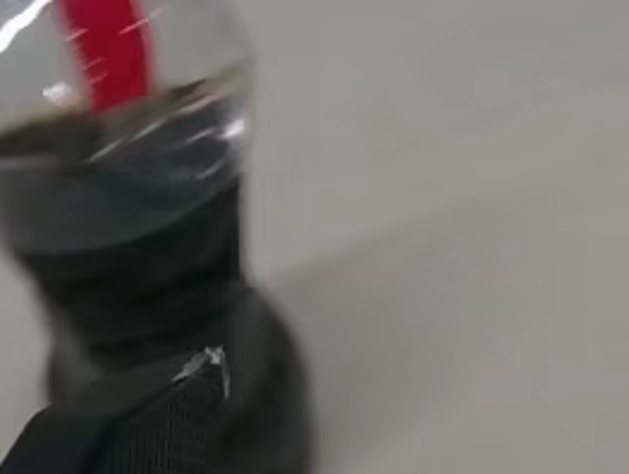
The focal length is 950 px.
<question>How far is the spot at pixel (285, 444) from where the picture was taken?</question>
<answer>The spot at pixel (285, 444) sits about 0.205 metres away.</answer>
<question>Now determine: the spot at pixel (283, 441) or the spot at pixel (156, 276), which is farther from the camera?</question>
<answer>The spot at pixel (283, 441) lies farther out.</answer>
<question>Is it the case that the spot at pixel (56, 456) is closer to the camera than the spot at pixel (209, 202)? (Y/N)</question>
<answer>Y</answer>
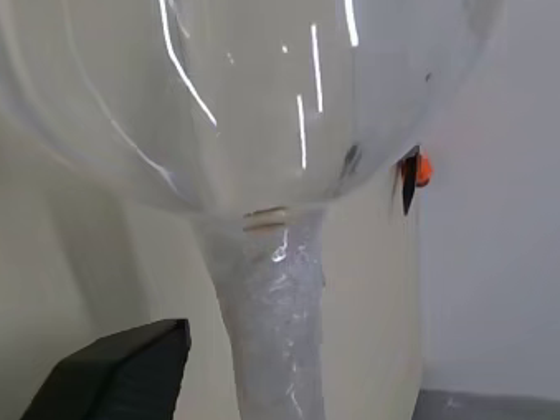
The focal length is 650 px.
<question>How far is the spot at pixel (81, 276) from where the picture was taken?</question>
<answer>The spot at pixel (81, 276) sits about 0.120 metres away.</answer>
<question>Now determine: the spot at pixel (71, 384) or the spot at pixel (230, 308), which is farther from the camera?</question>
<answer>The spot at pixel (230, 308) lies farther out.</answer>
